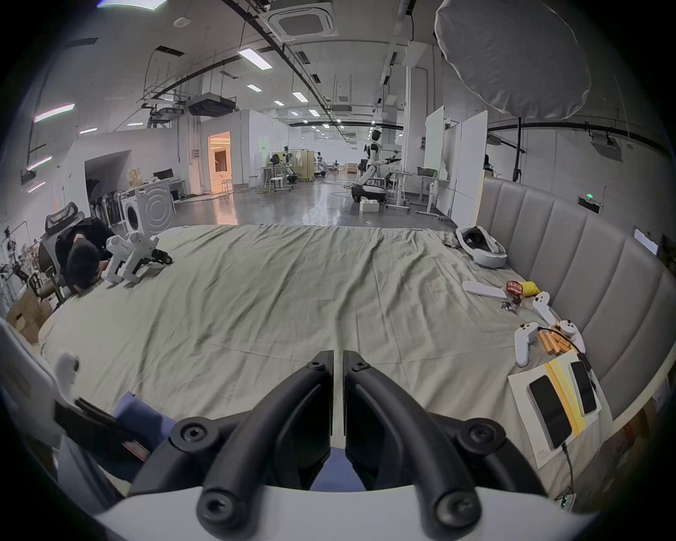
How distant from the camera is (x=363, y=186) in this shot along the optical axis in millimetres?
3757

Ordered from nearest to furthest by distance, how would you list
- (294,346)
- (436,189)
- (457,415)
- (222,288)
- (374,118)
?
(457,415) < (294,346) < (222,288) < (436,189) < (374,118)

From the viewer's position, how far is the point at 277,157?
17.298 feet

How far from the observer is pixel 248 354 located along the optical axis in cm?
32.5

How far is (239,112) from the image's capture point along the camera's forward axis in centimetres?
479.7

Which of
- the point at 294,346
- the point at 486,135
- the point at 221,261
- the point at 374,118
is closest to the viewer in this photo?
the point at 294,346

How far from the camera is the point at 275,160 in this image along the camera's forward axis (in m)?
5.25

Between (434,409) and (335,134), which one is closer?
(434,409)

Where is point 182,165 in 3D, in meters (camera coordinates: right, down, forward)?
(-5.296, -3.605, 4.838)

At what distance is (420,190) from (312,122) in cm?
449.9

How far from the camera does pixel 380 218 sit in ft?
9.89

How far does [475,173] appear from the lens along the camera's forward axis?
2.02 metres

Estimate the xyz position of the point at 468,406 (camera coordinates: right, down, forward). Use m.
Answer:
(0.214, 0.222, 0.234)

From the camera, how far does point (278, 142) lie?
19.449ft

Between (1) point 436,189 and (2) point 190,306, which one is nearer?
(2) point 190,306

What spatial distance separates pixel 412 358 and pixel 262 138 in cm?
778.7

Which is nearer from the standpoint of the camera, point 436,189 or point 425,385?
point 425,385

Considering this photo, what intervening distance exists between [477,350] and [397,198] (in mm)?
3979

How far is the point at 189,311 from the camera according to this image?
1.310 ft

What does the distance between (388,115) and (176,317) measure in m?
7.52

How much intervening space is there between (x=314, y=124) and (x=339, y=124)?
862mm

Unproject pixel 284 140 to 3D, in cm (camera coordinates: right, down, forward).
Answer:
(-187.7, -459.9, 593.0)

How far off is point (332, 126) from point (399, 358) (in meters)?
7.33
